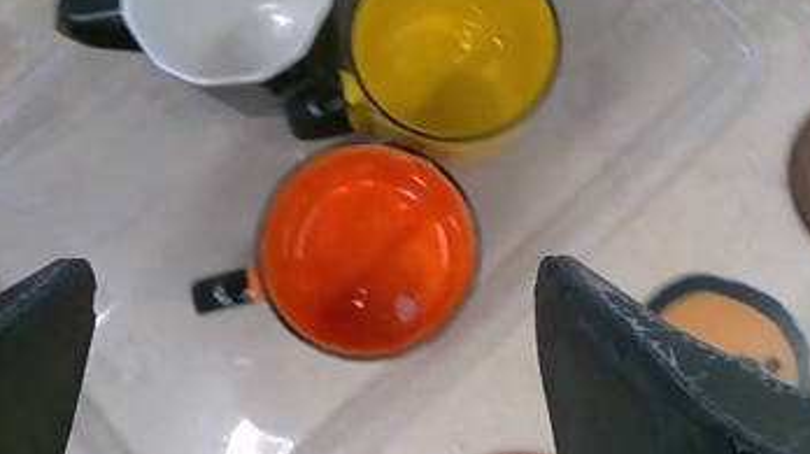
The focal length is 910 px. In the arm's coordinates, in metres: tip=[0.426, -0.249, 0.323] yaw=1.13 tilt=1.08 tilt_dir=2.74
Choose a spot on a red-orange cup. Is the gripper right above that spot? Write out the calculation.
Red-orange cup: pixel (366, 252)
Spot straight below the gripper: (373, 327)
Error right in the picture ≈ -0.004 m
Error up in the picture ≈ 0.036 m
Picture right, in the arm's axes = (cos(yaw), sin(yaw)) = (cos(1.13), sin(1.13)) = (0.427, 0.904)
Picture up, in the arm's axes = (-sin(yaw), cos(yaw)) = (-0.904, 0.427)
Move = error right × picture right + error up × picture up = -0.004 × (0.427, 0.904) + 0.036 × (-0.904, 0.427) = (-0.034, 0.012) m
Target = tip + move = (0.426, -0.249) + (-0.034, 0.012) = (0.392, -0.237) m
Distance to move = √((-0.034)² + 0.012²) = 0.036 m
Lined up (within 0.02 m)? 0.036 ≥ 0.02, so no
